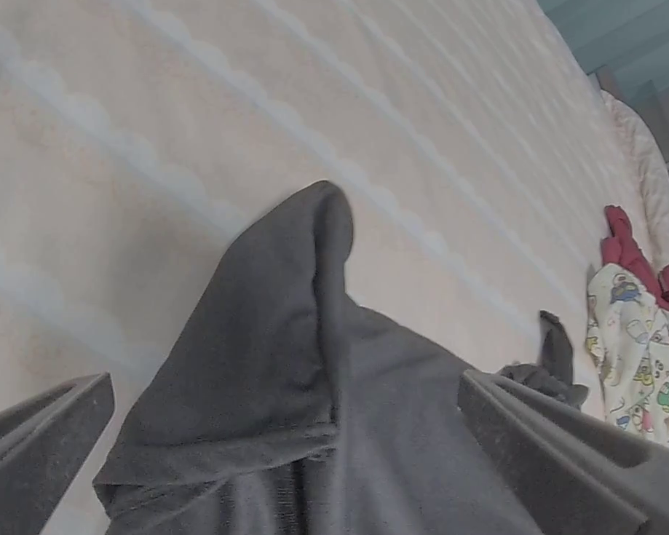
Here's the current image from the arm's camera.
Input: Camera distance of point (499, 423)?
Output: 83 mm.
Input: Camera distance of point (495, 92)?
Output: 421 mm.
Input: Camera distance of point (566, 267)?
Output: 442 mm.
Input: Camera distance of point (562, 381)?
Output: 334 mm.
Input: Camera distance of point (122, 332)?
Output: 139 mm.
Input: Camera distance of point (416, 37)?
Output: 327 mm.
